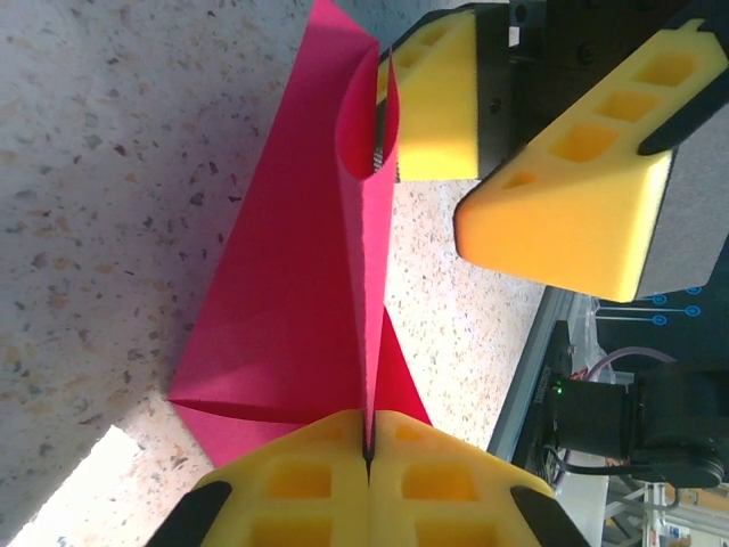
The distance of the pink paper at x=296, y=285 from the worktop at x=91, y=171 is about 5 cm.
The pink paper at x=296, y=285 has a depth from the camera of 11 cm.
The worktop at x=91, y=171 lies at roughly 9 cm from the camera.
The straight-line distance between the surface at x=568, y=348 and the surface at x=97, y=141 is 48 cm.
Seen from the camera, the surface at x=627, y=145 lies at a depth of 8 cm.
